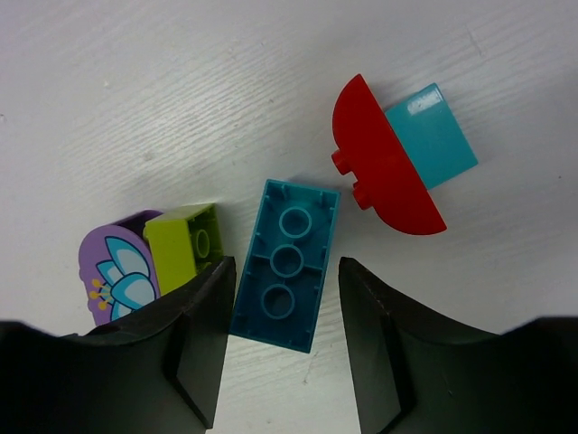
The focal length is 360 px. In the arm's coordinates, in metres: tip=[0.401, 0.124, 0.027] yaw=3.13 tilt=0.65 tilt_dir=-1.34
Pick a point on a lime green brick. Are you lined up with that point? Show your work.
Lime green brick: pixel (183, 237)
Going straight down, the gripper lands at: (286, 265)
Offset right in the image ≈ -0.042 m
Offset up in the image ≈ 0.013 m
Image right, in the arm's axes = (cos(yaw), sin(yaw)) = (cos(3.13), sin(3.13)) = (-1.000, 0.012)
Image up, in the arm's axes = (-sin(yaw), cos(yaw)) = (-0.012, -1.000)
Move = offset right × image right + offset up × image up = -0.042 × (-1.000, 0.012) + 0.013 × (-0.012, -1.000) = (0.042, -0.014) m
New position = tip + move = (0.401, 0.124) + (0.042, -0.014) = (0.443, 0.110) m
Distance to move = √(0.042² + (-0.014)²) = 0.044 m
Lined up (within 0.02 m)? 0.044 ≥ 0.02, so no
